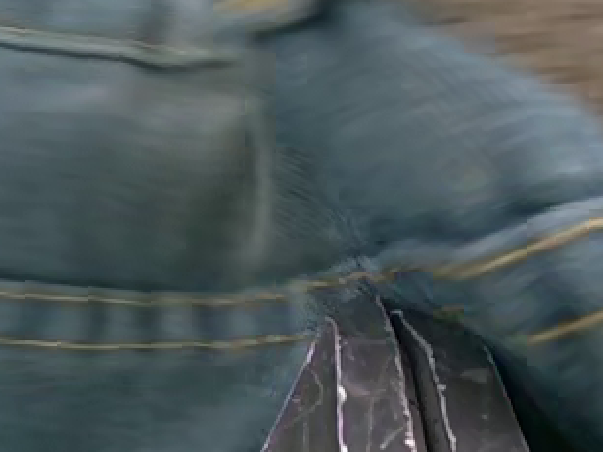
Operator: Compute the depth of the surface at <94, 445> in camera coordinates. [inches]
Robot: 4.2 in.
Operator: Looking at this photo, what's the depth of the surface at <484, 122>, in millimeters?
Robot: Maybe 84 mm.
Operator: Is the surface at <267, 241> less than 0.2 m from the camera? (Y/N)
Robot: Y
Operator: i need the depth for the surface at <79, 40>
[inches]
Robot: The depth is 4.7 in.
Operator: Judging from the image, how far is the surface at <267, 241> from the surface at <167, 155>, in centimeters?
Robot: Best guess: 1.9 cm.
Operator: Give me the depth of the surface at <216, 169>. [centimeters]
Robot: Roughly 11.2 cm from the viewpoint.
